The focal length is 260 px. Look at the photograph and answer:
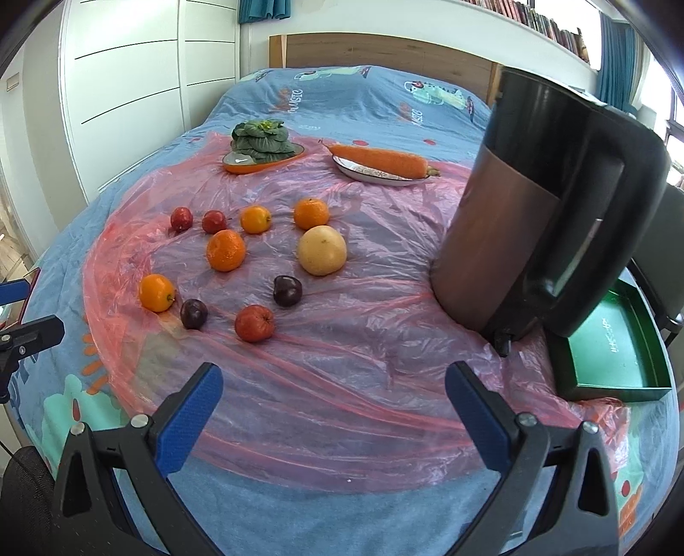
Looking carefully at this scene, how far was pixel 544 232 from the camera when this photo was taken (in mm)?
142

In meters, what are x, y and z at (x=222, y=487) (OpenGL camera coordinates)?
(-0.075, -0.135, -0.128)

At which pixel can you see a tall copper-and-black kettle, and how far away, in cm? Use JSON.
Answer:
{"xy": [538, 223], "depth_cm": 14.2}

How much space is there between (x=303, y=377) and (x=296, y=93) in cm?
119.7

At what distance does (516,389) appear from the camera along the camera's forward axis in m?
0.176

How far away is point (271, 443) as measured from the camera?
6.09 inches

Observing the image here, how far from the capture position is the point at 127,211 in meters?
0.347

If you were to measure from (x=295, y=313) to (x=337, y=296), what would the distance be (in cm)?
4.3

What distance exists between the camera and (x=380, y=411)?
172mm

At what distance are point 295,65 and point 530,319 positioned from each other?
73.68 inches

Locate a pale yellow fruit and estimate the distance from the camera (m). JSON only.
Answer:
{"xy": [322, 250], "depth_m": 0.257}

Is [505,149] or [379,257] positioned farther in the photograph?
[379,257]

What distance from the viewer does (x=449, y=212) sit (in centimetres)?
33.2

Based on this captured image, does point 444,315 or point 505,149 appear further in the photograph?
point 444,315

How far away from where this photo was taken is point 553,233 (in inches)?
5.28

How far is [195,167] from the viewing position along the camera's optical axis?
1.547ft

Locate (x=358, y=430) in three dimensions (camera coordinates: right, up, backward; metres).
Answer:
(0.017, -0.099, -0.163)

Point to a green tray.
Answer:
(616,355)

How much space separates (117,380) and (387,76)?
4.539 ft

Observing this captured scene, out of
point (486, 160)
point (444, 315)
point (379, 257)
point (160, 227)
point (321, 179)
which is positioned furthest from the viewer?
point (321, 179)
